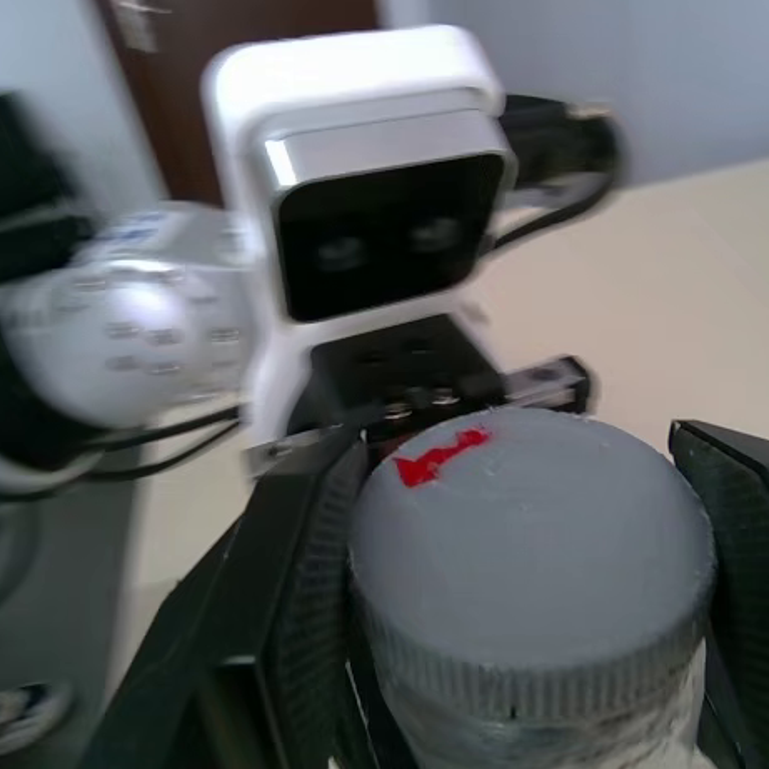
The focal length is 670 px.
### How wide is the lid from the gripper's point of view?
4.3 cm

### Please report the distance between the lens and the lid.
7.7 cm

